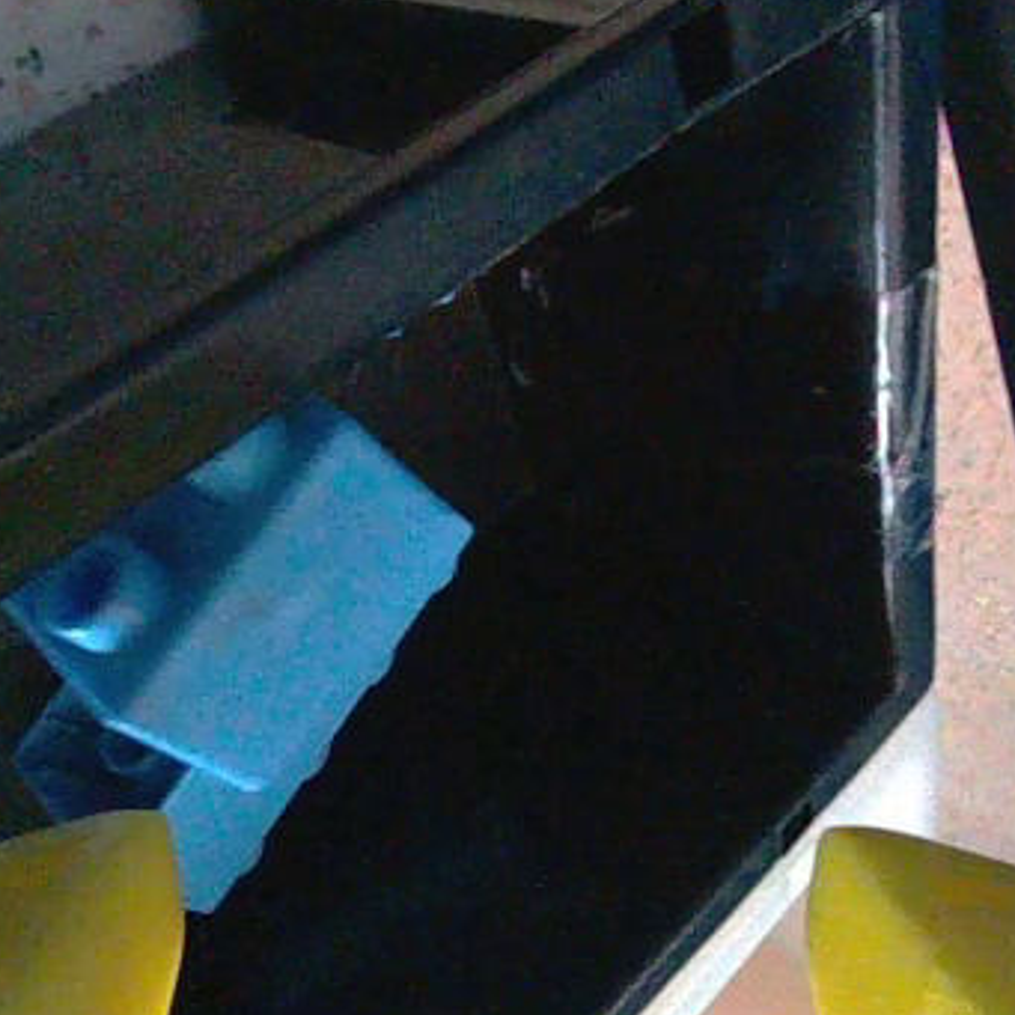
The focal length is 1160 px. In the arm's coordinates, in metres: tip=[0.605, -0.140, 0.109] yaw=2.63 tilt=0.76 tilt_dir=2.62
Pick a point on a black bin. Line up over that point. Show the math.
Black bin: at (418, 191)
Going straight down, the gripper lands at: (22, 489)
Gap right in the image ≈ 0.003 m
Gap up in the image ≈ 0.053 m
Image right, in the arm's axes = (cos(yaw), sin(yaw)) = (cos(2.63), sin(2.63)) = (-0.872, 0.490)
Image up, in the arm's axes = (-sin(yaw), cos(yaw)) = (-0.490, -0.872)
Move = gap right × image right + gap up × image up = 0.003 × (-0.872, 0.490) + 0.053 × (-0.490, -0.872) = (-0.029, -0.045) m
Target = tip + move = (0.605, -0.140) + (-0.029, -0.045) = (0.576, -0.185) m
Length of the move = √((-0.029)² + (-0.045)²) = 0.054 m
Lined up to begin with (within 0.02 m)? 0.054 ≥ 0.02, so no
